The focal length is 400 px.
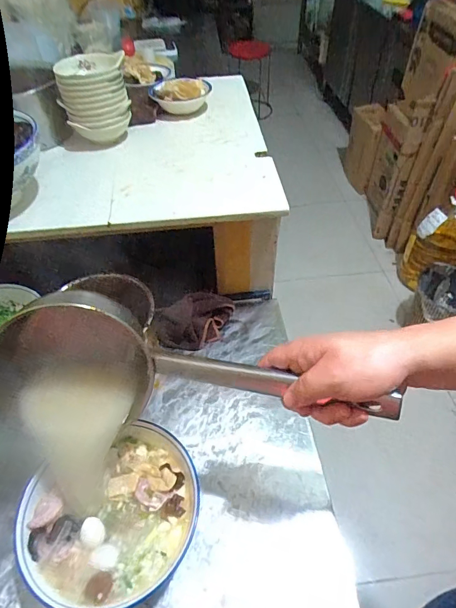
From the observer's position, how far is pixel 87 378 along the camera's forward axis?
0.453m

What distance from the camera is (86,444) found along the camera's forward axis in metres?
0.451

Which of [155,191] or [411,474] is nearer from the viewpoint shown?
[155,191]

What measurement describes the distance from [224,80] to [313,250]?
117.0 cm

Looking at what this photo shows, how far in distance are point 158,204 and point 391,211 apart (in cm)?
163.6

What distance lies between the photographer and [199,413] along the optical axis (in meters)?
0.616

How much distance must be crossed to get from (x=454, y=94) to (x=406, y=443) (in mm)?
1300

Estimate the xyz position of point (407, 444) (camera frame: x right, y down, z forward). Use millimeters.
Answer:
(595, 466, 1310)

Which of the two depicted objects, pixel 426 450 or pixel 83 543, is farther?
pixel 426 450

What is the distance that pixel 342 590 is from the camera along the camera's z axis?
474 millimetres

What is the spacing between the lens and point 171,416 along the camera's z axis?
616 mm

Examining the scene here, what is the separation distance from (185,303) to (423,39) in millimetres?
1560

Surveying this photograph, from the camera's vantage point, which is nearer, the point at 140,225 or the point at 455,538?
the point at 140,225

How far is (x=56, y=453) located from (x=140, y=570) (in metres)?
0.156

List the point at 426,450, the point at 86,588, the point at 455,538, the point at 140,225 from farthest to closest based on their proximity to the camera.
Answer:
the point at 426,450 → the point at 455,538 → the point at 140,225 → the point at 86,588

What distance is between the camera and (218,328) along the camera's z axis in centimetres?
71.7

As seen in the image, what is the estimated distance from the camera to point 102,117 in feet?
2.225

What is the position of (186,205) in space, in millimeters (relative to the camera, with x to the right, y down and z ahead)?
(-63, -148, 596)

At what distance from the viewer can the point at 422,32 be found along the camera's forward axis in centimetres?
150.0

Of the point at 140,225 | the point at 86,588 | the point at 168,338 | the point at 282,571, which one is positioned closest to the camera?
the point at 86,588

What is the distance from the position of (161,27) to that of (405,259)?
1.702 meters

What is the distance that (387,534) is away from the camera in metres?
1.164

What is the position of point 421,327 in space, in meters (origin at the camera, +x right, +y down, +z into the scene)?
(0.168, 0.021, 0.343)
